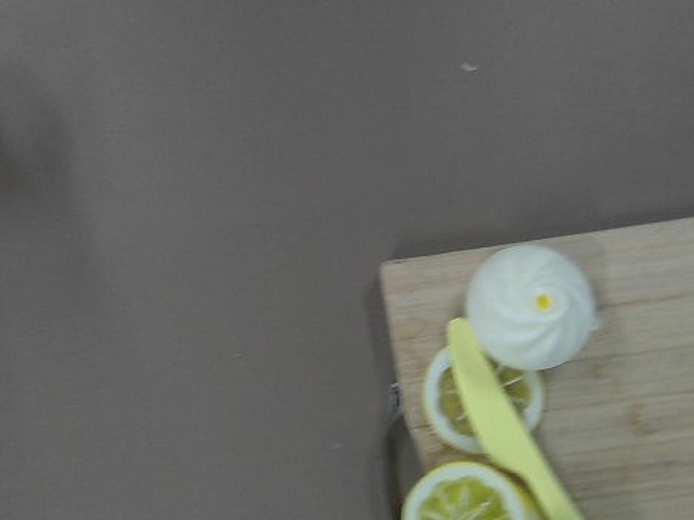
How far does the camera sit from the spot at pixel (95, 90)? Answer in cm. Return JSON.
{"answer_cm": 38.9}
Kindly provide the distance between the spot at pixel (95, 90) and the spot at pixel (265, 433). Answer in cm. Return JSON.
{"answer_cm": 21.1}
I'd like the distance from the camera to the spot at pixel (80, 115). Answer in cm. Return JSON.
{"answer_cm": 38.7}
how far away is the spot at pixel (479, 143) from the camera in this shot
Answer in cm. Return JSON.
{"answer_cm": 36.8}
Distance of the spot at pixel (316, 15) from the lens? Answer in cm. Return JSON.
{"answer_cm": 38.5}
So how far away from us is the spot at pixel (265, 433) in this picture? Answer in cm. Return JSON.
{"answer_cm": 35.6}
